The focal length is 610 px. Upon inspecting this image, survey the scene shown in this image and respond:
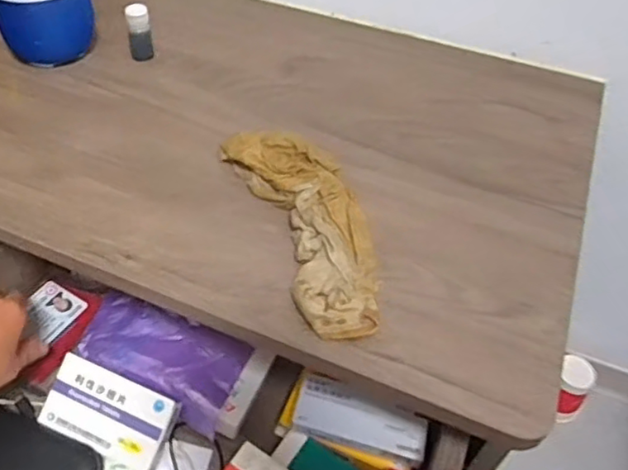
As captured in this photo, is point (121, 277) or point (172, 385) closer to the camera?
point (121, 277)

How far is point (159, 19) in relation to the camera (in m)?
0.645

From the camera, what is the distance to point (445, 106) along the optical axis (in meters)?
0.594

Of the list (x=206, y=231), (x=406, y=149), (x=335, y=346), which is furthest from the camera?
(x=406, y=149)

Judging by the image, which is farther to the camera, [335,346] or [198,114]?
[198,114]

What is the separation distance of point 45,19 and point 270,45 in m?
0.215

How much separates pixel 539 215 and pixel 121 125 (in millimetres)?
359

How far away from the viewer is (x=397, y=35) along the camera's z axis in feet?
2.175

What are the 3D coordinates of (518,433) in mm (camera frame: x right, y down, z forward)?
(119, 117, 369)

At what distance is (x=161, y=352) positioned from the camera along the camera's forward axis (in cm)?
51.5

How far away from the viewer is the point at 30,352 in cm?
47.7

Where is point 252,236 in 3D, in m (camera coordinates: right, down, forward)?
(-0.047, 0.001, 0.452)

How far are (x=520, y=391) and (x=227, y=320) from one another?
0.189 meters

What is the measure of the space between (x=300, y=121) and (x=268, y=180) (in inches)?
3.96

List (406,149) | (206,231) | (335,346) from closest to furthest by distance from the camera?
(335,346) → (206,231) → (406,149)

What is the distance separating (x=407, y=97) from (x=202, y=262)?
281 mm

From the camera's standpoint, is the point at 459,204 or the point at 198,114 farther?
the point at 198,114

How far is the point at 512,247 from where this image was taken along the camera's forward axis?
471 millimetres

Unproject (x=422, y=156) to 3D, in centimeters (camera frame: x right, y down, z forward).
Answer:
(9.2, -6.8, 53.4)

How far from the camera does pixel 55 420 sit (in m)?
0.483

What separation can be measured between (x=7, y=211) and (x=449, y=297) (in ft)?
1.100

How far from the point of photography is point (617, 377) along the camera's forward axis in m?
0.915

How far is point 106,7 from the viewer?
653 mm
